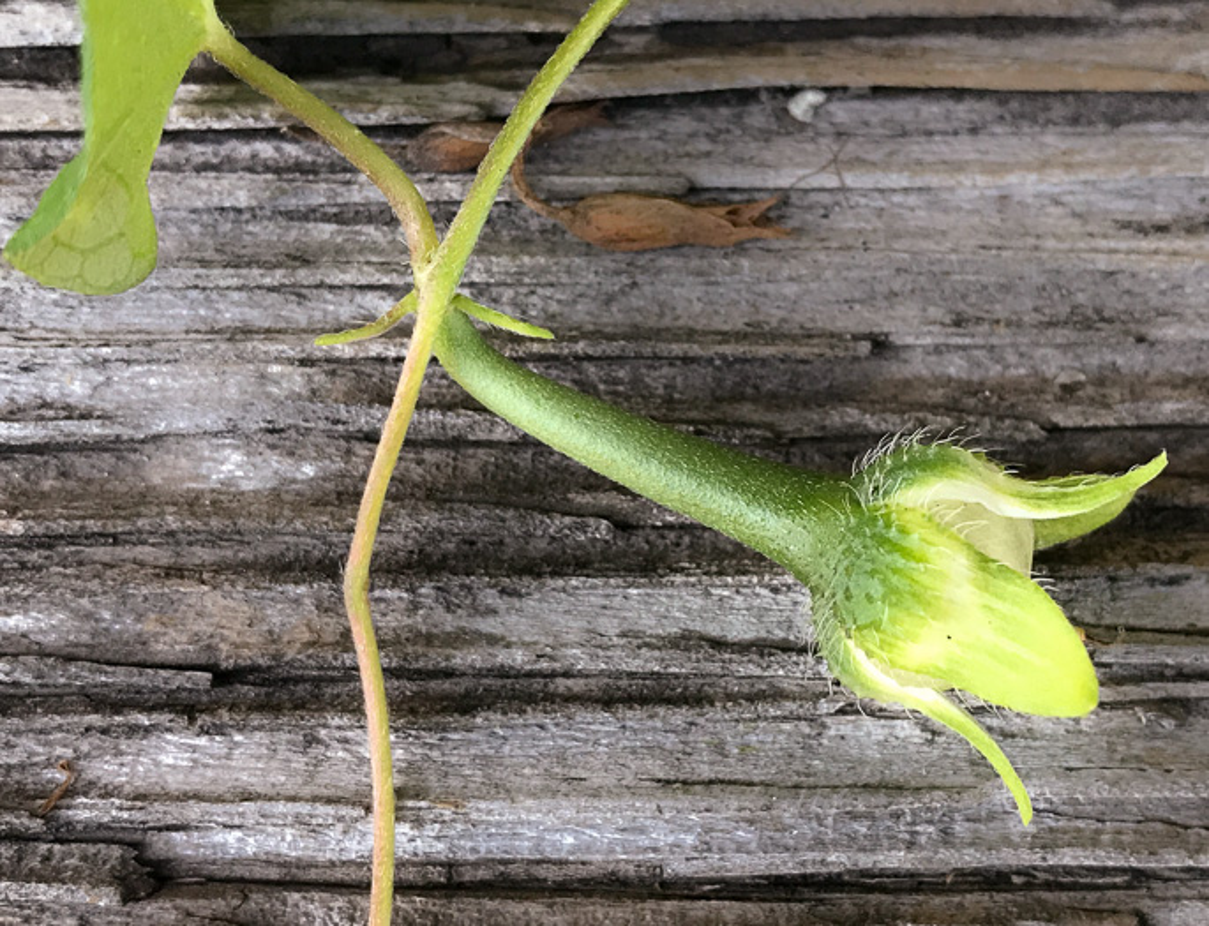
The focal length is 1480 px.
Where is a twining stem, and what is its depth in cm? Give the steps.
Pixel: (366, 619)
Edges: (371, 921), (419, 318)
Size in pixels = √((419 − 371)² + (921 − 318)²) = 605 px
Physical size ≈ 3.2 cm
Distance = focal length × physical size / size in pixels = 1480 × 3.2 / 605 = 7.8 cm
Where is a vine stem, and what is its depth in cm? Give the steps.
Pixel: (334, 138)
Edges: (210, 23), (436, 238)
Size in pixels = √((436 − 210)² + (238 − 23)²) = 312 px
Physical size ≈ 1.6 cm
Distance = focal length × physical size / size in pixels = 1480 × 1.6 / 312 = 7.6 cm
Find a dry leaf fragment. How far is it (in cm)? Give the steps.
Pixel: (653, 219)
Edges: (519, 198), (791, 233)
Size in pixels = √((791 − 519)² + (233 − 198)²) = 274 px
Physical size ≈ 1.6 cm
Distance = focal length × physical size / size in pixels = 1480 × 1.6 / 274 = 8.6 cm
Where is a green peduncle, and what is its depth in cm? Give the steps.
Pixel: (652, 454)
Edges: (436, 351), (825, 535)
Size in pixels = √((825 − 436)² + (535 − 351)²) = 430 px
Physical size ≈ 2.3 cm
Distance = focal length × physical size / size in pixels = 1480 × 2.3 / 430 = 7.9 cm
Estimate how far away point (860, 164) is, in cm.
9.0
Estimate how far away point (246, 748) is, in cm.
8.8
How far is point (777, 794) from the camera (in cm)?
8.8
